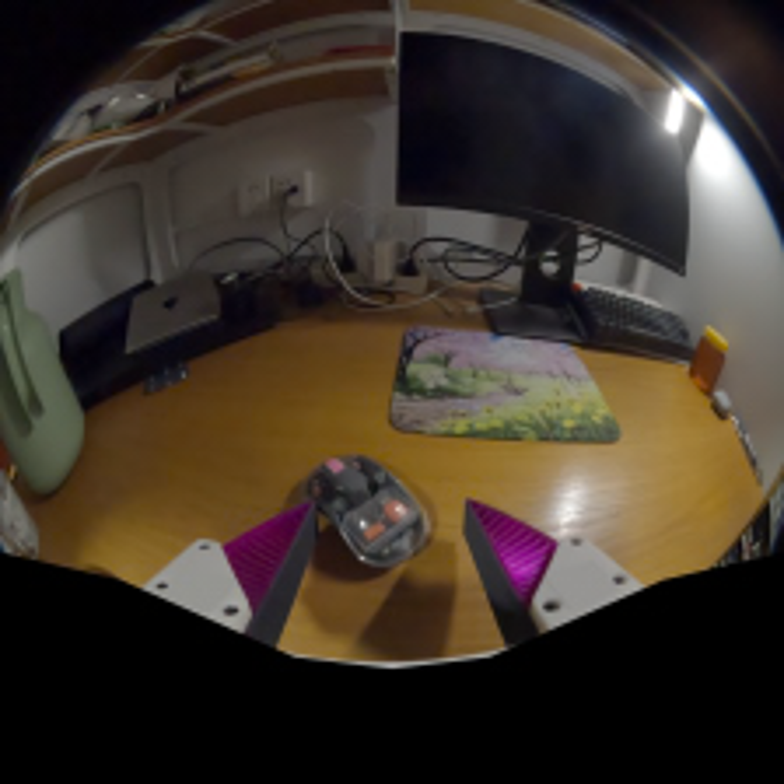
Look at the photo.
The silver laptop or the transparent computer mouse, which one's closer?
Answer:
transparent computer mouse
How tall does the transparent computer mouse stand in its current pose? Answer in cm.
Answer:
3.0
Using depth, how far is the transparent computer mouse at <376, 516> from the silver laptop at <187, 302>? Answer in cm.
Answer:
47.9
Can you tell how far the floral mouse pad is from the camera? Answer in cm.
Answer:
34.1
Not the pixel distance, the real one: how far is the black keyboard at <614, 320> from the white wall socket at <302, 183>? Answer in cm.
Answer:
65.7
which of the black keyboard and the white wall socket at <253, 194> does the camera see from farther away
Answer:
white wall socket
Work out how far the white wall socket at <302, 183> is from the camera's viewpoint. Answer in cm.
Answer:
51.6
